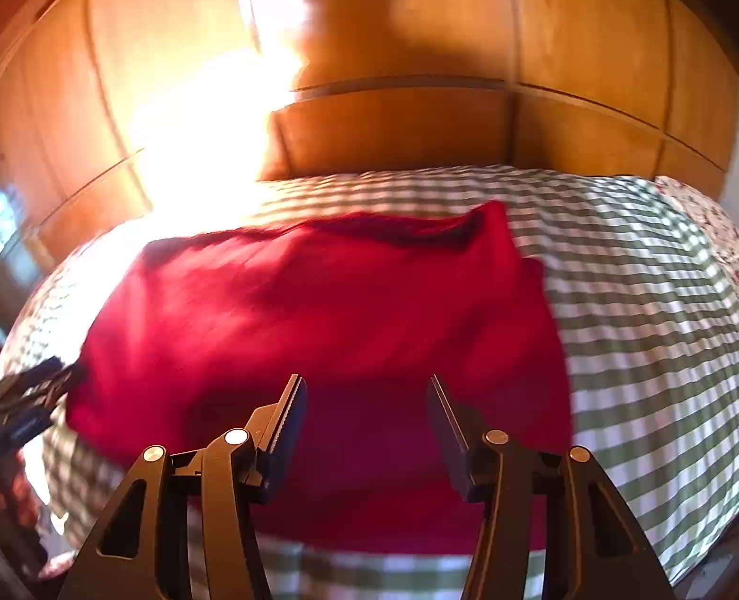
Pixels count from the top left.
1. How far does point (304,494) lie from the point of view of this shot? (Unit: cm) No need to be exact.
12 centimeters.
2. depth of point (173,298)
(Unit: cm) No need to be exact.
22 centimeters.
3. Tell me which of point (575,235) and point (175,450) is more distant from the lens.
Point (575,235).
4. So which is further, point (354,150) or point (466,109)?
Point (354,150).
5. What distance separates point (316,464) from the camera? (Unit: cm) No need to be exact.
13 centimeters.
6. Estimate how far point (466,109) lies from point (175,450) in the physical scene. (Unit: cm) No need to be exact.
54 centimeters.
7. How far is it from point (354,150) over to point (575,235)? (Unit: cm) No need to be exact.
37 centimeters.
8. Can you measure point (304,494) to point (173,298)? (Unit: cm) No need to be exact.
20 centimeters.
